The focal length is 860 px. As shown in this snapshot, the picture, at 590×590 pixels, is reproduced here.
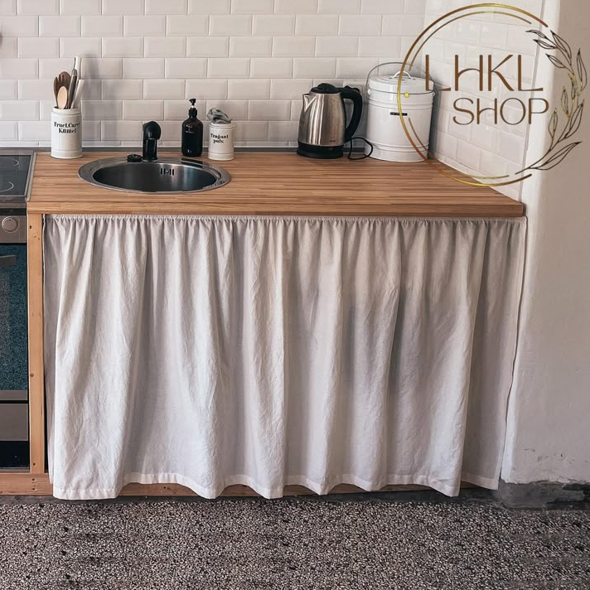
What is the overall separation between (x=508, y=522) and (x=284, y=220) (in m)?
1.15

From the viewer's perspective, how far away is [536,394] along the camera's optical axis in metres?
2.58

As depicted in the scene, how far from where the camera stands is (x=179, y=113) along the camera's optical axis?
10.0 ft

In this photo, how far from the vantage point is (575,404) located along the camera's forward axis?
2.61 m

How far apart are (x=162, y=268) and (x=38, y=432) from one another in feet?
2.05

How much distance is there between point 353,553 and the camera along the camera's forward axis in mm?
2438

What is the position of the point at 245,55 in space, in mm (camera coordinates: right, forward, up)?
(-174, 3022, 845)

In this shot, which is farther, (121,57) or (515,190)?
(121,57)

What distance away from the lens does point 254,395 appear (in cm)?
252

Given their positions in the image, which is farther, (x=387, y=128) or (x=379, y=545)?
(x=387, y=128)

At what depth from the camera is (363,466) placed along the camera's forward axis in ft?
8.68

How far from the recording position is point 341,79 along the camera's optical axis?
122 inches

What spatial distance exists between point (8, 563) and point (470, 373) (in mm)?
1420

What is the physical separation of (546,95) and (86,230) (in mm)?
1314

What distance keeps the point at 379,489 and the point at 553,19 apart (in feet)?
4.80

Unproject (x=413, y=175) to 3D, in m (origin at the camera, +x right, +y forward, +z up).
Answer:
(0.39, 2.82, 0.39)

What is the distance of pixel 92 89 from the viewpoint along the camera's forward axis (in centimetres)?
301

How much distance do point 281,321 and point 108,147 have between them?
1055mm

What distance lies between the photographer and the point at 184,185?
2.89 m

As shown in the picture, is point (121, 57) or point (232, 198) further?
point (121, 57)

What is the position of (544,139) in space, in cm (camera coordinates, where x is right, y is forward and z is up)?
(69, 237, 43)
